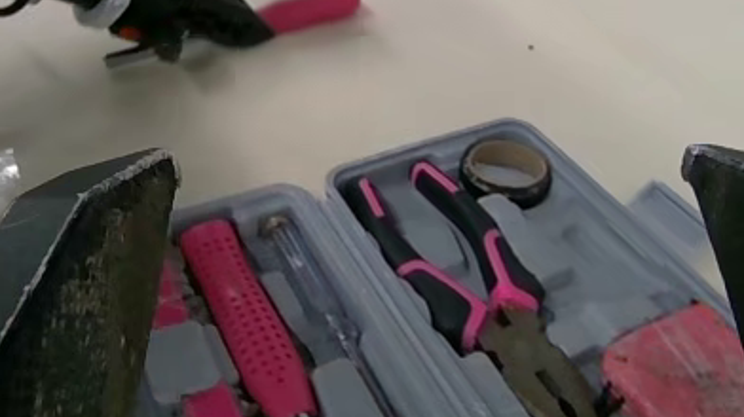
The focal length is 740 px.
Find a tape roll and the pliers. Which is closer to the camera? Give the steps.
Tape roll: at (509, 169), depth: about 37.2 cm
Pliers: at (502, 325), depth: about 29.2 cm
Compare the depths: 29.2 < 37.2
Closer: pliers
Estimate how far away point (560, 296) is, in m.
0.307
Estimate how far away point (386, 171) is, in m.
0.357
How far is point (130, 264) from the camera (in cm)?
8.3
